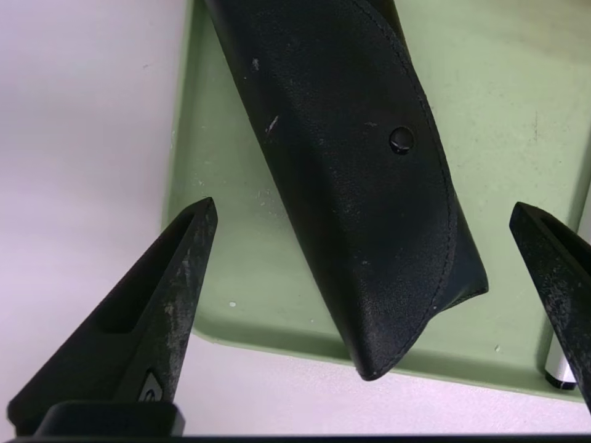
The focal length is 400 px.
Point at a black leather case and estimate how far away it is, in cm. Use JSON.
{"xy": [322, 71], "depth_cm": 13.9}
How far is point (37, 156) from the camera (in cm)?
18.1
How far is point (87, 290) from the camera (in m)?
0.193
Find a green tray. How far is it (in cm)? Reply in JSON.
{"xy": [519, 60], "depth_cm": 17.6}
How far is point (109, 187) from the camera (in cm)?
18.4
